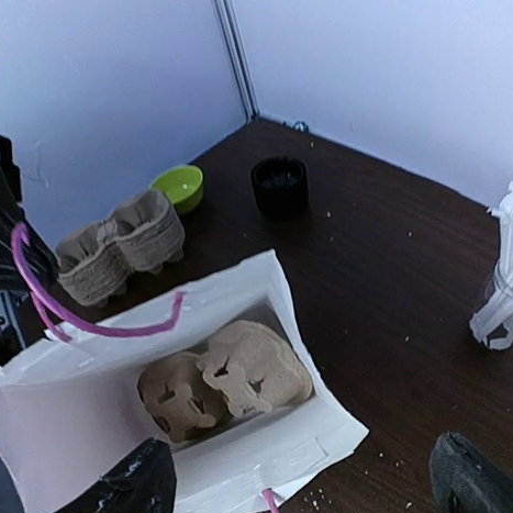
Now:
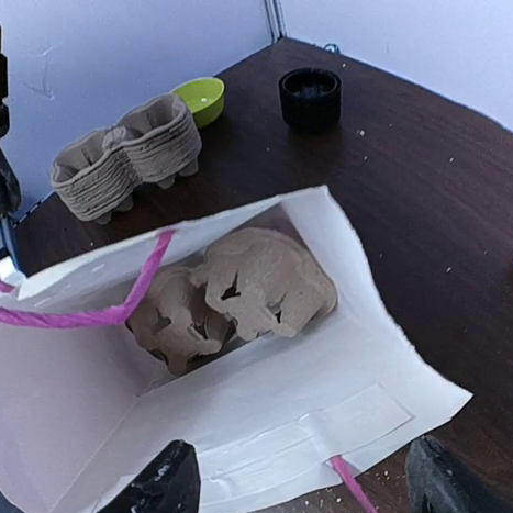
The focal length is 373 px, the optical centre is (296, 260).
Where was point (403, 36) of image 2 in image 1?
[364, 115]
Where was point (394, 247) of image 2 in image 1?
[358, 322]
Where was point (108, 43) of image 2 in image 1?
[95, 133]
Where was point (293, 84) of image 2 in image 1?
[263, 174]
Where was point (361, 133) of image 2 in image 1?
[328, 215]
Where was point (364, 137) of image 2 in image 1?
[330, 219]
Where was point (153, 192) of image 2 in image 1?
[144, 279]
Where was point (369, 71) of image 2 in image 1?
[335, 150]
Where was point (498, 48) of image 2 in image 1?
[449, 123]
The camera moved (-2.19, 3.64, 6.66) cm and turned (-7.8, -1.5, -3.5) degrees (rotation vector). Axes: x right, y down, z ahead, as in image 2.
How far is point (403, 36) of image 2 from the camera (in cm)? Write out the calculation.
Match in image 1: (364, 115)
Lens distortion: too large to triangulate
Depth by eye ≈ 55.0 cm
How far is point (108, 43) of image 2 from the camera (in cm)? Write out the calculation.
Match in image 1: (95, 133)
Lens distortion: too large to triangulate
Depth by eye ≈ 54.8 cm
